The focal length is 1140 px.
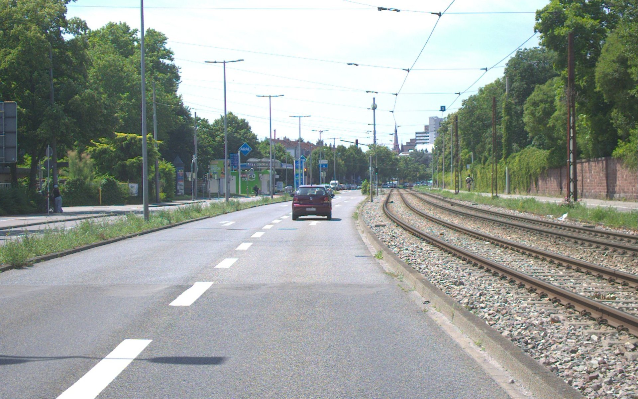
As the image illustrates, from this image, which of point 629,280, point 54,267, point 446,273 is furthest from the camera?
point 54,267

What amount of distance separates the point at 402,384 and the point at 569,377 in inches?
49.7

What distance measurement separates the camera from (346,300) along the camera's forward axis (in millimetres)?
15287

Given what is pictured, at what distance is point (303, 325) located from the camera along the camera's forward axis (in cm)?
1252

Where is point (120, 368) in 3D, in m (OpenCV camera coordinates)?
(-1.63, 1.43, 9.46)

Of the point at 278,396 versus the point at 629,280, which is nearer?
the point at 278,396

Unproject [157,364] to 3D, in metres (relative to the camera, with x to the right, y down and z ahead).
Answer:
(-1.36, 1.43, 9.74)

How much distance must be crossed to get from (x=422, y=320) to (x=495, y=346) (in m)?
3.03

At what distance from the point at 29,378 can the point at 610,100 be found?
57.6m

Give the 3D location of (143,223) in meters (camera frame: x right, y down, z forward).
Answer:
(-5.29, 0.84, 34.69)

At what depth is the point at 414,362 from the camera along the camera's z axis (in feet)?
32.5

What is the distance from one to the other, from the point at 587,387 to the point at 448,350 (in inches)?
95.6

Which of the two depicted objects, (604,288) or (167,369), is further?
(604,288)

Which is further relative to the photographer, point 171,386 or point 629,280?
point 629,280

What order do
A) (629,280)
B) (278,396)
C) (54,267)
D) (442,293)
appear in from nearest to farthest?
(278,396) < (442,293) < (629,280) < (54,267)

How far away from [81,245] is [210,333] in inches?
554

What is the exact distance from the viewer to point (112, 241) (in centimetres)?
2859

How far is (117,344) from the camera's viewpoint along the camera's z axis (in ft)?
35.4

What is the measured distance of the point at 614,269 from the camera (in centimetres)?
1884

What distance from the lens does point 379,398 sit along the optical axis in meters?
8.32

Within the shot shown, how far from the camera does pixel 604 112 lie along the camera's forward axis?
63.2 m

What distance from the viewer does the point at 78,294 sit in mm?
16057

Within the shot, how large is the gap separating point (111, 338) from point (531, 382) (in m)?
4.79
